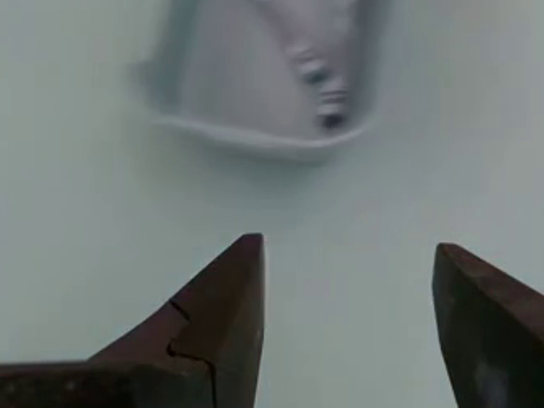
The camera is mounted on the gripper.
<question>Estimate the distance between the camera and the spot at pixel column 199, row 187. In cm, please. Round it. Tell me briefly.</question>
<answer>About 26 cm from the camera.</answer>
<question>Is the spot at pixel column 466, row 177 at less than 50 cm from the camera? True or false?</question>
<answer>true</answer>
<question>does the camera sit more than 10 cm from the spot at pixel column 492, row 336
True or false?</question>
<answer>false</answer>
